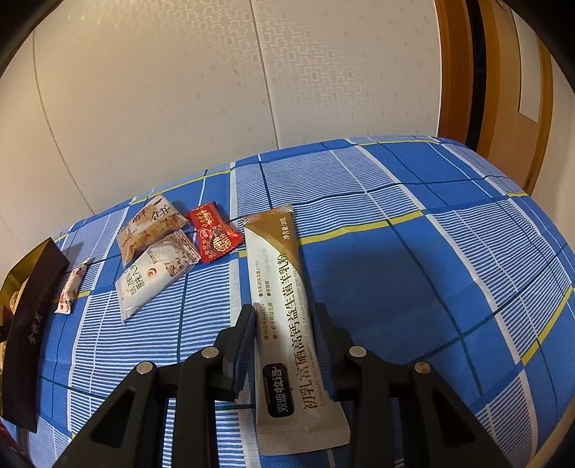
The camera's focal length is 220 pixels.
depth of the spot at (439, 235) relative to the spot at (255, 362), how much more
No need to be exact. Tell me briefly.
Roughly 4 cm farther from the camera.
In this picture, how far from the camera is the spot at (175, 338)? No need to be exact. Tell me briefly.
Its depth is about 13 cm.
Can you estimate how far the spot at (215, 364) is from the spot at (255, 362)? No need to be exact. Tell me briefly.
I get 4 cm.
